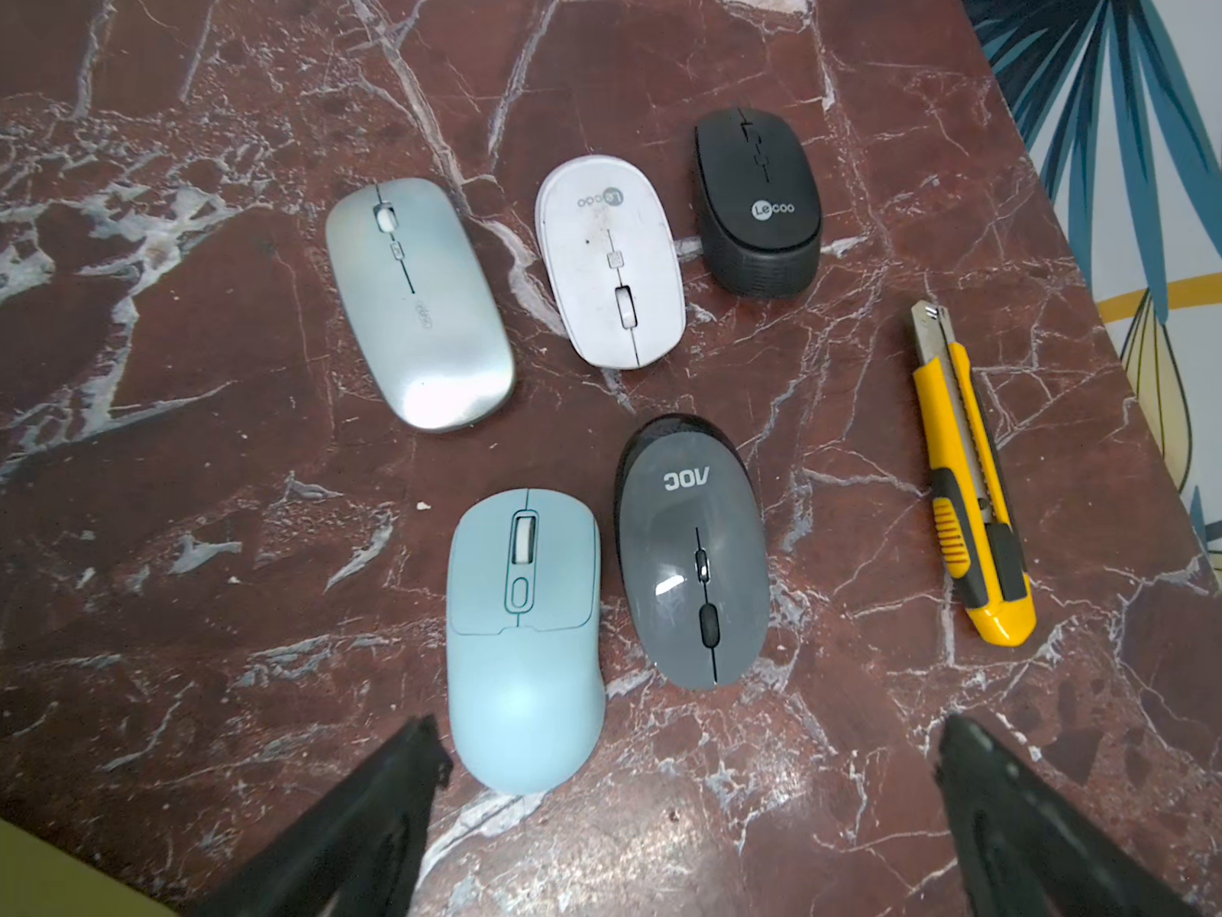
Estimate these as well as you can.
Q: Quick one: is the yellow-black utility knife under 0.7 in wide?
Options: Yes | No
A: No
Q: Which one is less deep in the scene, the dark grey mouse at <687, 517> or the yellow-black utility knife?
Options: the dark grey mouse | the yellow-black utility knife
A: the dark grey mouse
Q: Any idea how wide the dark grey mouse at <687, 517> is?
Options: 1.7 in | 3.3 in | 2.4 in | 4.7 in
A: 2.4 in
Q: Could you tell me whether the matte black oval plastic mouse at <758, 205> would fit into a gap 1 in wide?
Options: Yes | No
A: No
